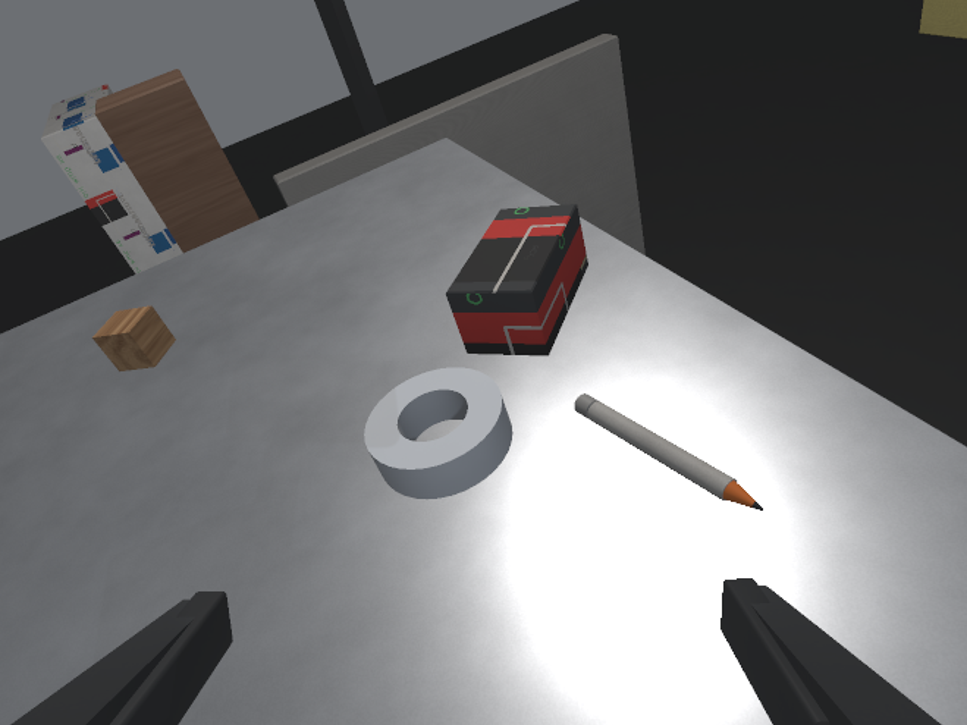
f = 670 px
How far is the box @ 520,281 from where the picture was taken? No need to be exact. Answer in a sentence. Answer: The box @ 520,281 sits about 0.31 metres away.
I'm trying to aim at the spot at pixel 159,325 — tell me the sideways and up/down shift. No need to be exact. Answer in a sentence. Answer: Adjust 0.21 metres to the left and 0.02 metres up.
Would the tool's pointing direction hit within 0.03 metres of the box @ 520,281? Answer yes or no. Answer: No
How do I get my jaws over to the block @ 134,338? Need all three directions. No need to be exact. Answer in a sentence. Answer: The move is 0.22 metres to the left, 0.02 metres up and 0.27 metres forward.
